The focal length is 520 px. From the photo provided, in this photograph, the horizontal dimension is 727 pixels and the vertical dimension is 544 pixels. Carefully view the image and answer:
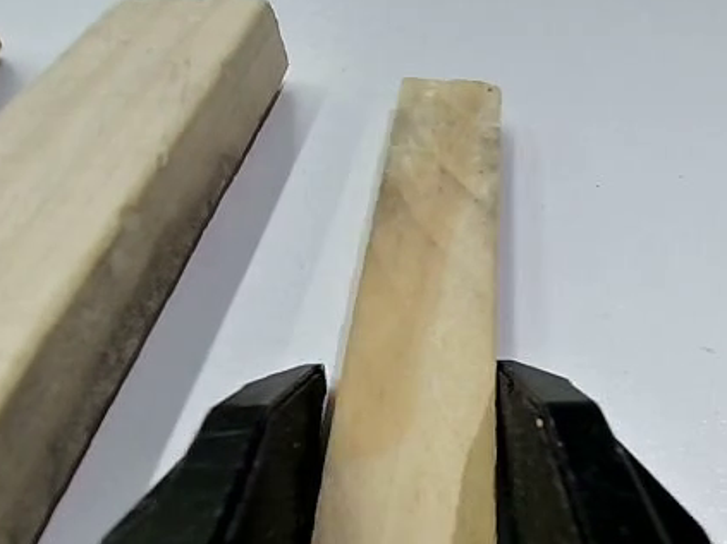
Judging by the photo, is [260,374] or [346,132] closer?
[260,374]

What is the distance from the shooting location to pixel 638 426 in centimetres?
10.1

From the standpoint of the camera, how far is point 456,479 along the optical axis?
3.04 inches

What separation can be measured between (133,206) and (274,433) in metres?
0.066

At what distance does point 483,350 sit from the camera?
9.4 cm

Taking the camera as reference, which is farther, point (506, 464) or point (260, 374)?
point (260, 374)

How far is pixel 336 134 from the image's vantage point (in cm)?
16.8

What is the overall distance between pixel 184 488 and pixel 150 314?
69mm

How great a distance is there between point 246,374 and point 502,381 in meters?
0.056

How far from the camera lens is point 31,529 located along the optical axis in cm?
9.0

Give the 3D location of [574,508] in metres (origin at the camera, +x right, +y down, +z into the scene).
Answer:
(0.025, 0.027, 0.056)

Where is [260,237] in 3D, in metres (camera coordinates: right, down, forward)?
(-0.027, -0.009, 0.142)

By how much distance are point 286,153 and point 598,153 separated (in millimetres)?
91

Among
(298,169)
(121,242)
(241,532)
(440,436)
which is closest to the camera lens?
(241,532)

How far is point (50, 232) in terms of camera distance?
10.9cm

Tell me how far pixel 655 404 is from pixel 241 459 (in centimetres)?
8.5

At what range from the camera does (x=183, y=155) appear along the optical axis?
132 mm

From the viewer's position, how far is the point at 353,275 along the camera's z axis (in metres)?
0.133

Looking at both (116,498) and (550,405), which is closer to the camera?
(550,405)

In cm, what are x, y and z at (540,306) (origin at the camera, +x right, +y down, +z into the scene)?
(4.2, 0.8, 12.3)

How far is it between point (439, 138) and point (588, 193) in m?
0.046

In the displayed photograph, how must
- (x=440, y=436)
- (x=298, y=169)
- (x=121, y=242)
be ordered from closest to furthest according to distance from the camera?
(x=440, y=436) → (x=121, y=242) → (x=298, y=169)

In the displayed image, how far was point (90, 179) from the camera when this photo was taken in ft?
0.391
